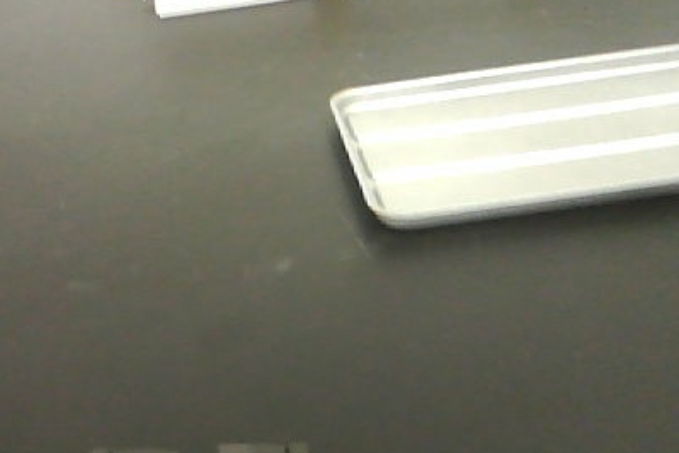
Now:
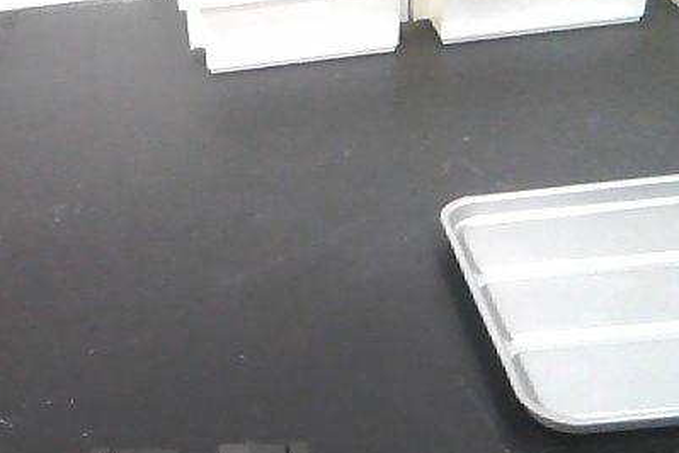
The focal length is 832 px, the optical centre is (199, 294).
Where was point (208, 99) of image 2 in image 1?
[157, 37]
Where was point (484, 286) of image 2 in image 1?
[358, 149]
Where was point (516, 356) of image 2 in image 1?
[374, 187]
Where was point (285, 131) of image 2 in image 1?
[218, 57]
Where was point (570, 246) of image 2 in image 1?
[426, 120]
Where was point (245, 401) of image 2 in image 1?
[177, 227]
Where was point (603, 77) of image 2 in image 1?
[474, 9]
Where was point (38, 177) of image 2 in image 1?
[15, 97]
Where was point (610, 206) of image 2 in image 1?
[460, 94]
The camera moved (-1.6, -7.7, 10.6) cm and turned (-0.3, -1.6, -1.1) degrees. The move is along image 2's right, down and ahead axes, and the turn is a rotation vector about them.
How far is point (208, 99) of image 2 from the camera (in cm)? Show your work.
Match in image 1: (157, 37)
Lens distortion: small
With the camera's turn undone = (157, 37) rotated by (0.3, 1.6, 1.1) degrees = (185, 32)
Disparity in y = 32 - 99 = -67 px
Pixels from centre = 32 - 294 = -262 px
Depth = (focal length × move down - pixels from centre × move ahead) / disparity = (832 × (-7.7) - (-262) × 10.6) / (-67) = (-6406.4 - (-2777.2)) / (-67) = -3629.2 / (-67) = 54.2 cm
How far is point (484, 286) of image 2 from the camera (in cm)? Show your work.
Match in image 1: (358, 149)
Lens distortion: small
With the camera's turn undone = (358, 149) rotated by (0.3, 1.6, 1.1) degrees = (385, 147)
Disparity in y = 147 - 286 = -139 px
Pixels from centre = 147 - 294 = -147 px
Depth = (focal length × move down - pixels from centre × move ahead) / disparity = (832 × (-7.7) - (-147) × 10.6) / (-139) = (-6406.4 - (-1558.2)) / (-139) = -4848.2 / (-139) = 34.9 cm
